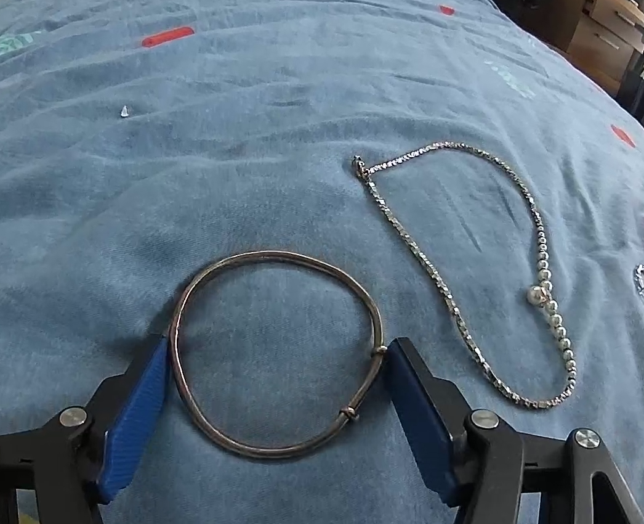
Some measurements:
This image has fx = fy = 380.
> For this image, determine the depth of the spot at (474,396).
11.5 cm.
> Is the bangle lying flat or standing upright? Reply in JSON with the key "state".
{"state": "lying flat"}
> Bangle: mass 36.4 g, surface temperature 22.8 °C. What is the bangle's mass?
36.4 g
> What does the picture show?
A gripper with blue pads is positioned around a round metal bangle on blue fabric, with a silvery beaded chain lying beside it.
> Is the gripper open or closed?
The gripper is open.
> Say which is more distant from the camera: the spot at (228,484) or the blue bedspread at (86,169).
The blue bedspread at (86,169).
> Measure the blue bedspread at (86,169) to the spot at (577,423), straight line.
22.8 cm.
> Check: the spot at (527,281) nearer than 6.9 cm to camera?
No.
